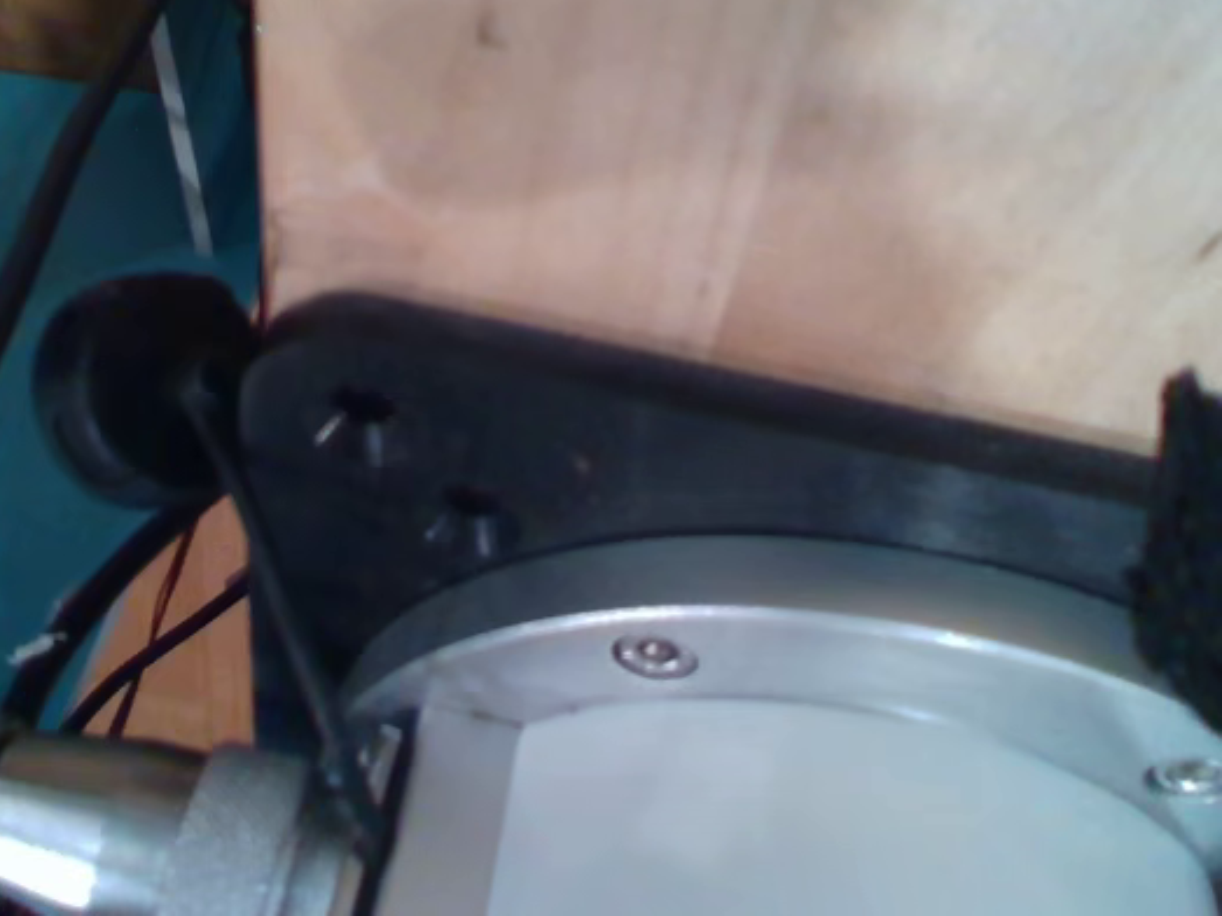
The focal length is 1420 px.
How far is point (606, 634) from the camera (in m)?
0.146
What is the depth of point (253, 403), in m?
0.147
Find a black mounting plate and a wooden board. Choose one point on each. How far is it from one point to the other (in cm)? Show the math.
Black mounting plate: pixel (431, 447), depth ≈ 14.6 cm
Wooden board: pixel (825, 87), depth ≈ 11.1 cm
Difference across the image ≈ 4.4 cm
Depth difference = 14.6 - 11.1 = 3.5 cm
Straight-line distance = √(difference across the image² + depth difference²) = √(4.4² + 3.5²) = 5.6 cm
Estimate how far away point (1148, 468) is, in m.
0.133
